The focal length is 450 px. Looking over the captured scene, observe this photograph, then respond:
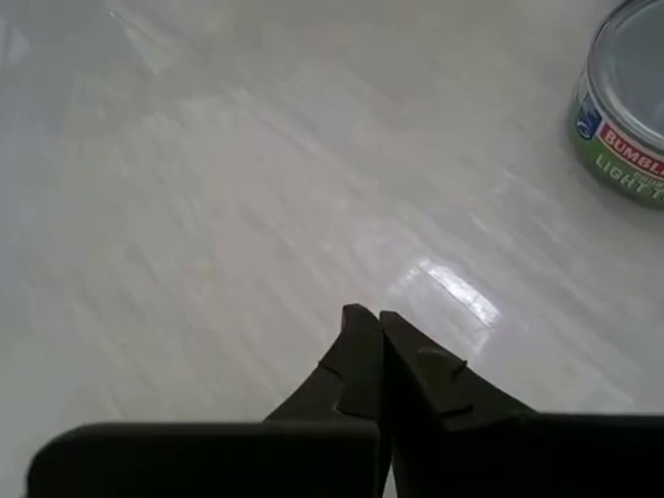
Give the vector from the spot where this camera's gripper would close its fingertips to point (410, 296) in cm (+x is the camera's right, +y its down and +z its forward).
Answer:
(2.0, 0.0, 7.0)

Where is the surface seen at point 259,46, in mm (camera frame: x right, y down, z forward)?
(-41, -113, 250)

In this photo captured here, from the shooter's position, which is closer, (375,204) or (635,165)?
(635,165)

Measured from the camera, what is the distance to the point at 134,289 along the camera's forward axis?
0.680 ft

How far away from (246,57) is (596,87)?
0.175 meters

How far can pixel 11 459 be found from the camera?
0.617ft

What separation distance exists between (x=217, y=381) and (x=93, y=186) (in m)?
0.130

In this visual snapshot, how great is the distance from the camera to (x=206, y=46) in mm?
259

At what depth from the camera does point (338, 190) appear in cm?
20.5

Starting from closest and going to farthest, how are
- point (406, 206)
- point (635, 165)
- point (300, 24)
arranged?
1. point (635, 165)
2. point (406, 206)
3. point (300, 24)

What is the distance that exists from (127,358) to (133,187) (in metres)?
0.088

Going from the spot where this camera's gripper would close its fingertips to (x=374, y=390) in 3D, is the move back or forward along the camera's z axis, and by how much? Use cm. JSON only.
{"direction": "back", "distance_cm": 4.2}

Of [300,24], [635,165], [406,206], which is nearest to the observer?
[635,165]

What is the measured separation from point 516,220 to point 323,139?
96 mm

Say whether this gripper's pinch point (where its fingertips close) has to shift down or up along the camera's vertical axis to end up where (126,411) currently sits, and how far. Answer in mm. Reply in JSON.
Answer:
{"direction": "down", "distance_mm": 49}

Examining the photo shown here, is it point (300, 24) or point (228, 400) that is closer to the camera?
point (228, 400)

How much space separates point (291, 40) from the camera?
0.808 feet

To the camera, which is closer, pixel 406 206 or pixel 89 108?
pixel 406 206

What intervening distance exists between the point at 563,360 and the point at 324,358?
119 mm

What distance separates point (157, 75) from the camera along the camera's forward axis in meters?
0.258

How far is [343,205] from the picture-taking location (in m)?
0.201

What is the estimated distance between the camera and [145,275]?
20.9cm

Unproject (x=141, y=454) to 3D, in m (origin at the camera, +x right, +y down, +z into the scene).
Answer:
(-0.015, 0.016, 0.035)

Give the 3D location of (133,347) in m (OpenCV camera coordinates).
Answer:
(-0.087, 0.043, 0.196)

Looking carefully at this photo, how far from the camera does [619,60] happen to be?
6.43 inches

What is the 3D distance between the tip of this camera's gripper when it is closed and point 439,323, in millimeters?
72

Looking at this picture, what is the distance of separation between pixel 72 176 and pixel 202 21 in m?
0.119
